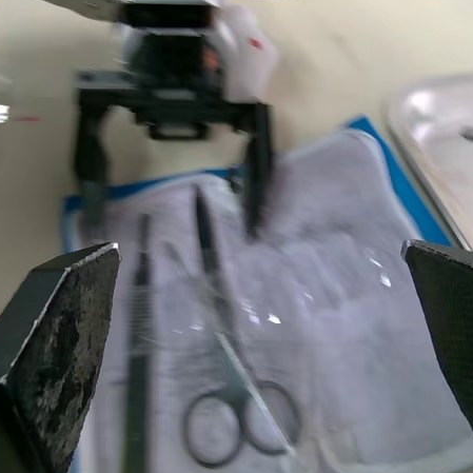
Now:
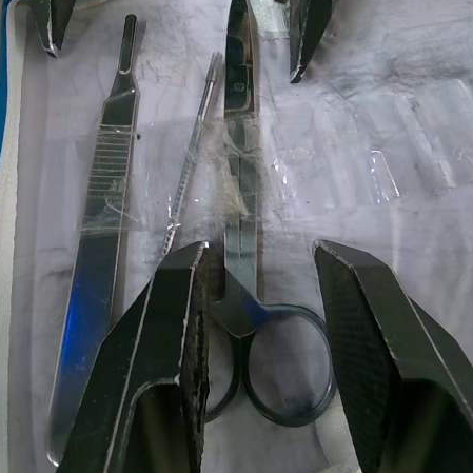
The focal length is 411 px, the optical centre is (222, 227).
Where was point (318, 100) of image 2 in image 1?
[263, 254]
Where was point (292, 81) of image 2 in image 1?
[247, 243]
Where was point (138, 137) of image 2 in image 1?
[157, 292]
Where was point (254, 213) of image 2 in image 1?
[231, 331]
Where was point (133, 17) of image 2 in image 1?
[145, 214]
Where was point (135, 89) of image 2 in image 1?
[151, 260]
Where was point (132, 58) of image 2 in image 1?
[147, 241]
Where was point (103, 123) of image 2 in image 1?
[133, 285]
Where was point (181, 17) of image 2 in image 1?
[175, 209]
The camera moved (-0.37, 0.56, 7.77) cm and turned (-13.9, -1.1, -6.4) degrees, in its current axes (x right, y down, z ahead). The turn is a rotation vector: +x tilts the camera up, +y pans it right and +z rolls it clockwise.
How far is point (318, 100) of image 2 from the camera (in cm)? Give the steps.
Same point in image 1: (263, 254)
Lens distortion: small
Without the rotation = (263, 254) rotated by (13.9, 1.1, 6.4) degrees = (274, 159)
Disparity in y = 159 - 100 = 59 px
Pixels from centre = 159 - 227 = -68 px
Depth = (focal length · move down - pixels from centre · move ahead) / disparity = (411 · 0.56 - (-68) · 7.77) / 59 = (230.16 - (-528.36)) / 59 = 758.52 / 59 = 12.9 cm
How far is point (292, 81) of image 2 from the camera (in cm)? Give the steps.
Same point in image 1: (247, 243)
Lens distortion: small
Without the rotation = (247, 243) rotated by (13.9, 1.1, 6.4) degrees = (259, 146)
Disparity in y = 146 - 81 = 65 px
Pixels from centre = 146 - 227 = -81 px
Depth = (focal length · move down - pixels from centre · move ahead) / disparity = (411 · 0.56 - (-81) · 7.77) / 65 = (230.16 - (-629.37)) / 65 = 859.53 / 65 = 13.2 cm
